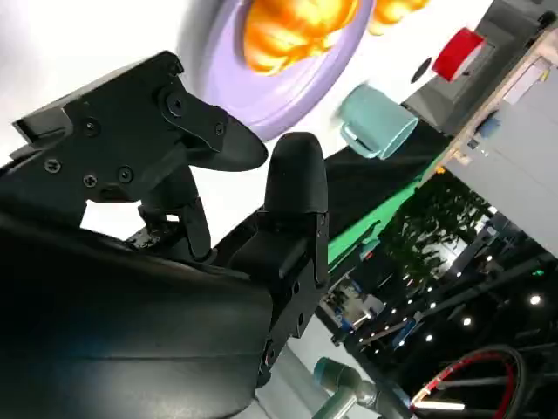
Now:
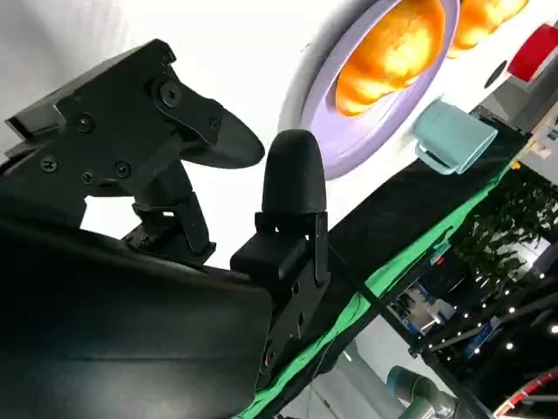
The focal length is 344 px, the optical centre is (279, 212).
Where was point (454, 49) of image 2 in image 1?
[377, 22]
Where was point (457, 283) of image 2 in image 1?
[385, 279]
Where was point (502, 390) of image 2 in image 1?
[421, 378]
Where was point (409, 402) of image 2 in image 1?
[333, 392]
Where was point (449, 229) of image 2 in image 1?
[377, 223]
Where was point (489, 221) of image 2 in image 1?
[417, 222]
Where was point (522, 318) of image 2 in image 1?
[441, 312]
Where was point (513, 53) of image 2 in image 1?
[438, 52]
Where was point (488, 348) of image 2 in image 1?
[411, 340]
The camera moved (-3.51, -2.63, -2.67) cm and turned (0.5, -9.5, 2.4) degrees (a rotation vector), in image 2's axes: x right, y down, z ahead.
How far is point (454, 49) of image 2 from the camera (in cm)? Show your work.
In image 1: (377, 22)
Lens distortion: small
Without the rotation = (377, 22) rotated by (-0.5, 9.5, -2.4) degrees = (433, 9)
Shift in y = 9 - 49 = -40 px
Pixels from centre = 9 - 212 = -203 px
Depth = (focal length * move down - pixels from centre * move ahead) / shift = (344 * (-2.63) - (-203) * (-2.67)) / (-40) = (-904.72 - 542.01) / (-40) = -1446.73 / (-40) = 36.2 cm
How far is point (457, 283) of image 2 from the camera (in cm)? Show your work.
In image 1: (385, 279)
Lens distortion: small
Without the rotation = (385, 279) rotated by (-0.5, 9.5, -2.4) degrees = (455, 281)
Shift in x = 455 - 457 = -2 px, too small to triangulate
Depth ≈ 284.6 cm
